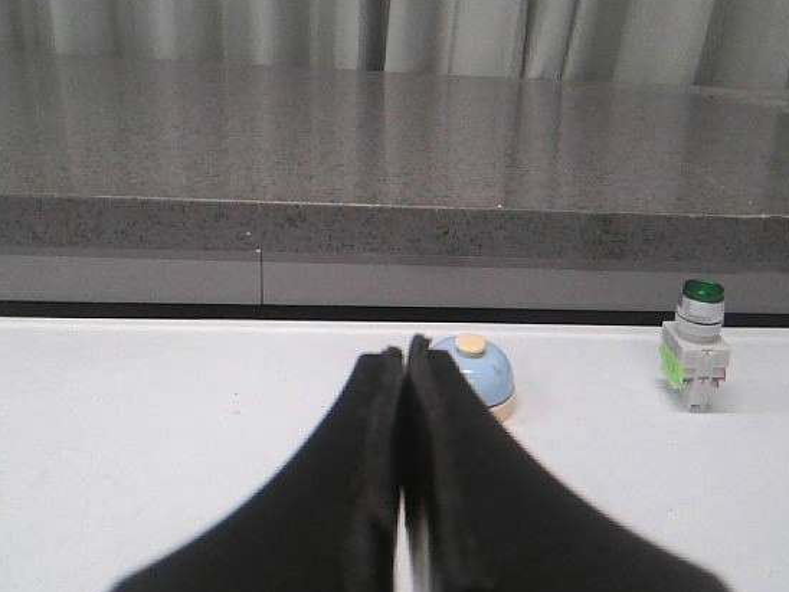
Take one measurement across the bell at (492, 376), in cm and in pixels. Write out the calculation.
Physical size ≈ 5.3 cm
Opposite edges: (457, 336), (513, 399)
Size in pixels = √((513 − 457)² + (399 − 336)²) = 84 px
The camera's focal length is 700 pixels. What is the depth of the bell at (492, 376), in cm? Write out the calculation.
Distance = focal length × physical size ÷ size in pixels = 700 × 5.3 ÷ 84 = 44.2 cm
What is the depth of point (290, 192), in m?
0.522
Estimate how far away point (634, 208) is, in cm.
53.2
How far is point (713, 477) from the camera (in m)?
0.400
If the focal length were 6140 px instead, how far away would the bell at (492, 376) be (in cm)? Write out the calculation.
Distance = focal length × physical size ÷ size in pixels = 6140 × 5.3 ÷ 84 = 387.4 cm
